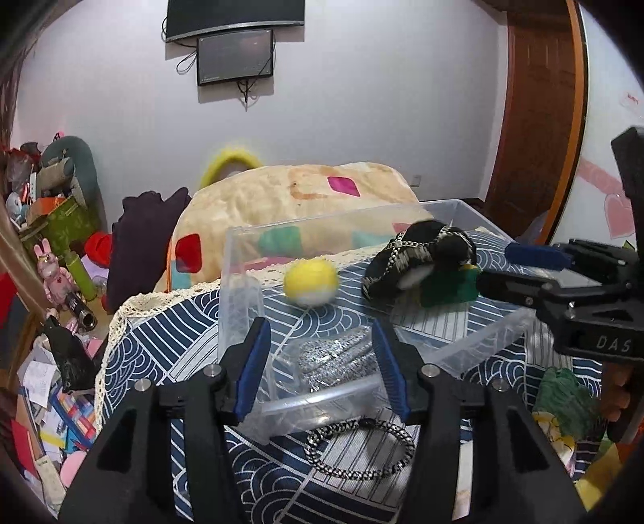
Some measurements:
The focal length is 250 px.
**Question:** i wonder if the yellow ball at (312, 282) is wider than 2 centimetres
Return a boolean.
**Answer:** true

**Question:** Depth of the yellow ball at (312, 282) from the viewer? Tell me briefly.
**Answer:** 20.8 centimetres.

